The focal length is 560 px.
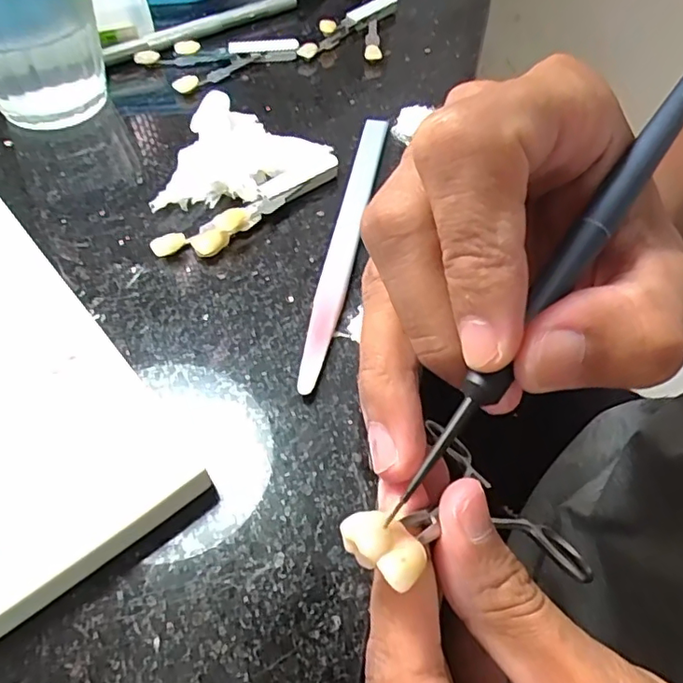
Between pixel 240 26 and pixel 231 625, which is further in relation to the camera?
pixel 240 26

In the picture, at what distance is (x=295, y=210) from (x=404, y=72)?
0.373ft

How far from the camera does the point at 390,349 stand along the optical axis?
13.1 centimetres

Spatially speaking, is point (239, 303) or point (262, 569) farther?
point (239, 303)

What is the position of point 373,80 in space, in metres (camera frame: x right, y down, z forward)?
(0.015, -0.124, 0.266)

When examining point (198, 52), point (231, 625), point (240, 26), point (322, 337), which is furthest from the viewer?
point (240, 26)

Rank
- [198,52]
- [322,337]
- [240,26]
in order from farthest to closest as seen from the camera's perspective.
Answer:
[240,26]
[198,52]
[322,337]

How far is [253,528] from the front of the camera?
0.14 metres

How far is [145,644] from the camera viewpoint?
12.3 centimetres

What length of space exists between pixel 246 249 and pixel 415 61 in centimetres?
15.1

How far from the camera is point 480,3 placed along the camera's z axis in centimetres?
31.5

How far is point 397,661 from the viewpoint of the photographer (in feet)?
0.37

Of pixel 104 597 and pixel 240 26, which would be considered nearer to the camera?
pixel 104 597

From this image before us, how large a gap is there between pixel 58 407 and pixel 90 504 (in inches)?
1.24

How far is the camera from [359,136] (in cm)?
23.4

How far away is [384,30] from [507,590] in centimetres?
28.3

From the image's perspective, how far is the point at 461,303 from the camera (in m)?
0.11

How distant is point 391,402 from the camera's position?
128 mm

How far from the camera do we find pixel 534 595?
0.406 feet

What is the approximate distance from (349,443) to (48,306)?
101mm

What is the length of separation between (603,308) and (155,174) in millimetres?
178

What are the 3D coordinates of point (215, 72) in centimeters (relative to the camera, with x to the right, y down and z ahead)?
(-6.0, -12.7, 26.5)

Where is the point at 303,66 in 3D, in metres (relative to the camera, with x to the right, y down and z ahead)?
(-0.018, -0.134, 0.274)
